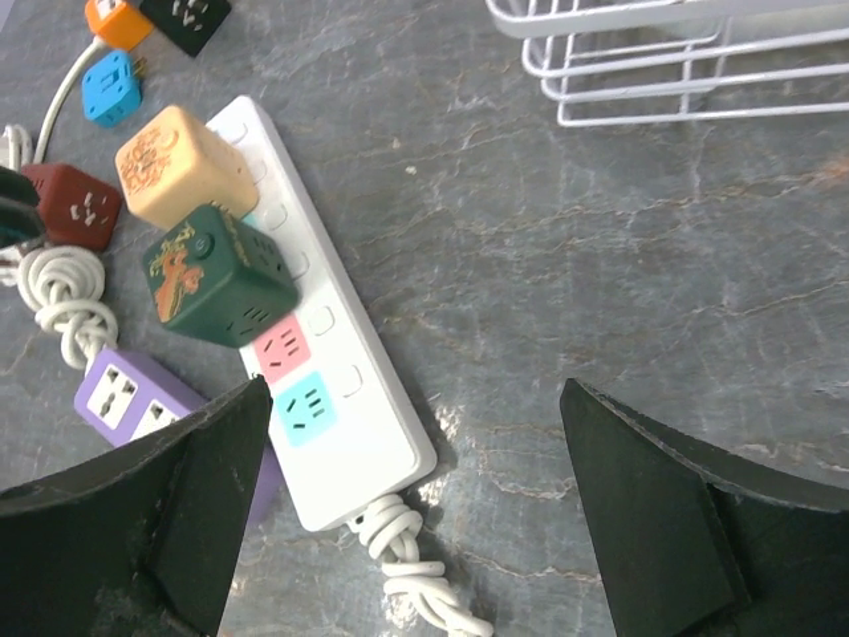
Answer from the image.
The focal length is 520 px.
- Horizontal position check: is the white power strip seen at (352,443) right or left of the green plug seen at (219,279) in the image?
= right
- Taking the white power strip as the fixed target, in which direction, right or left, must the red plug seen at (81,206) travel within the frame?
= right
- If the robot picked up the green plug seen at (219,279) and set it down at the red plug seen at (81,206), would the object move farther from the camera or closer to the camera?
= farther
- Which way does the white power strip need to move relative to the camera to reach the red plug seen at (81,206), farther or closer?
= farther
